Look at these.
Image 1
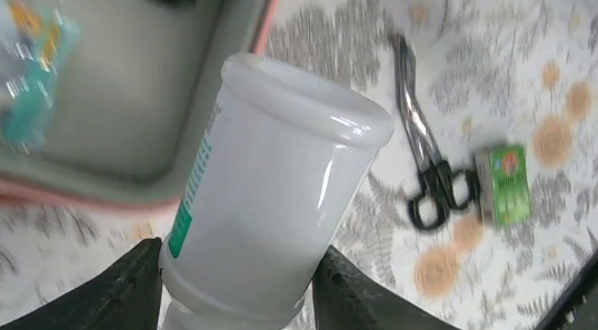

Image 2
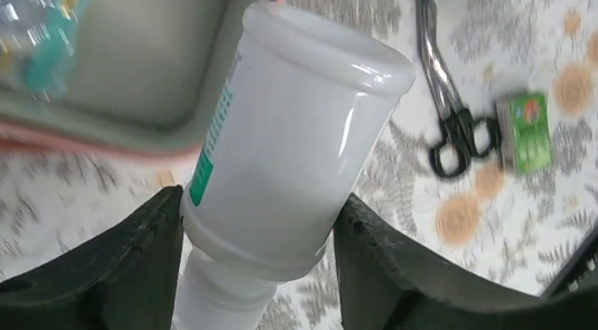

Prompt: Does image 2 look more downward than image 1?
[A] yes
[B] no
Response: A

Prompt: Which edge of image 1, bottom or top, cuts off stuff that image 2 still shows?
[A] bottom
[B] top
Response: A

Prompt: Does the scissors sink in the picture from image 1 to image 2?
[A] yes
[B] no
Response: B

